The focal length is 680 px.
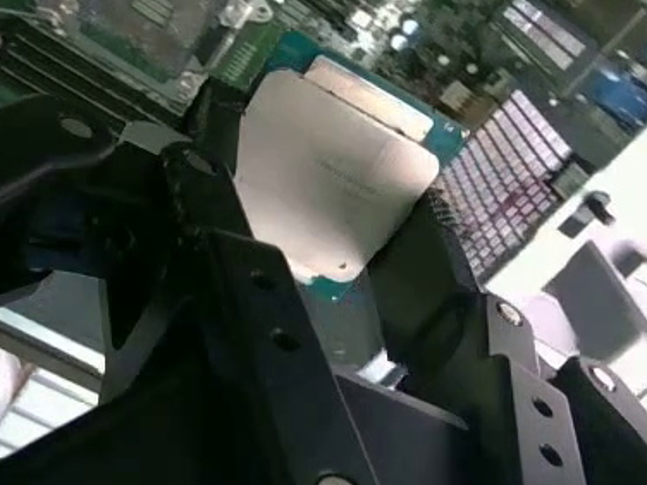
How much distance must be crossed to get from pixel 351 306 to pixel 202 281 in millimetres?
251

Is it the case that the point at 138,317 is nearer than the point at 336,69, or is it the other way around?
the point at 138,317

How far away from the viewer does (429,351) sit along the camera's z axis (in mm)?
131

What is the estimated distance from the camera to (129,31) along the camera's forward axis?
13.24 inches

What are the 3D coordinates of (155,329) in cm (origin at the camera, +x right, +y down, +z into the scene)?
(-2.3, 1.2, 9.4)

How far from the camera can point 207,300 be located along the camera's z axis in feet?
0.277

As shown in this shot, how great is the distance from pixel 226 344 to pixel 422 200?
84 mm

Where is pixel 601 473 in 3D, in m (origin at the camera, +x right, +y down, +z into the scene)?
(0.042, 0.035, 0.108)

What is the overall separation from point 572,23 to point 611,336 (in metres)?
0.137

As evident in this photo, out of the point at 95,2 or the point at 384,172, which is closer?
the point at 384,172

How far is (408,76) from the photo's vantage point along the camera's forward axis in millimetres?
359

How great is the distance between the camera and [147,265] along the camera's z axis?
4.16 inches

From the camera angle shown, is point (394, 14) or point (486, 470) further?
point (394, 14)

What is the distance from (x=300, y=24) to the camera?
0.344 meters

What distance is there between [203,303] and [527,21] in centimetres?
27.0

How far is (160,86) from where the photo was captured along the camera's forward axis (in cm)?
35.4

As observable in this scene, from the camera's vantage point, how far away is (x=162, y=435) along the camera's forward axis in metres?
0.072
